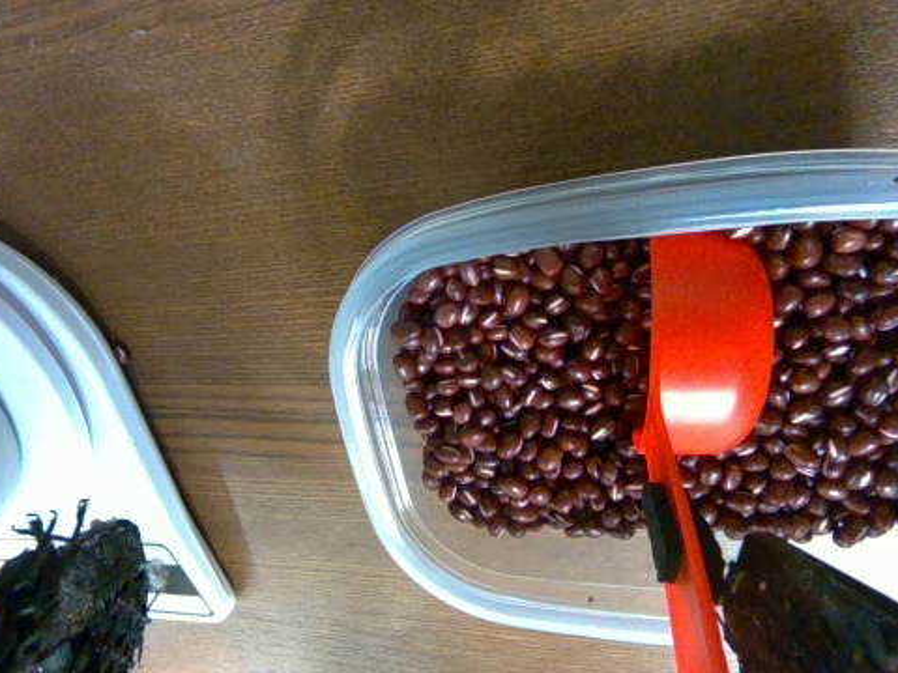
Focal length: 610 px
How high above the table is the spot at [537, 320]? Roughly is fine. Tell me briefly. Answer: Relative to the table, the height of the spot at [537, 320] is 5 cm.
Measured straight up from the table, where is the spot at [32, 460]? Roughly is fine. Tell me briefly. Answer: Relative to the table, the height of the spot at [32, 460] is 4 cm.
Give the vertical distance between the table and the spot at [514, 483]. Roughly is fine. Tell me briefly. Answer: Measured up from the table, the spot at [514, 483] is at 6 cm.
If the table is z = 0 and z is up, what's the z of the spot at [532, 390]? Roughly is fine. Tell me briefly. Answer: The spot at [532, 390] is 5 cm above the table.
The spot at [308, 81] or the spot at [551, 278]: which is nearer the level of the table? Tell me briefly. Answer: Of the spot at [308, 81] and the spot at [551, 278], the spot at [308, 81] is lower.
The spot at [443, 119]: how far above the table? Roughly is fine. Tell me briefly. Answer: Measured up from the table, the spot at [443, 119] is at 0 cm.
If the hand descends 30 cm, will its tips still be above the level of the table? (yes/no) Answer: no
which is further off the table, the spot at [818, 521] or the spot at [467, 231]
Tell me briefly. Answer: The one that's higher is the spot at [467, 231].
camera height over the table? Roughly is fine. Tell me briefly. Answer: The lens's height over the table is 19 cm.
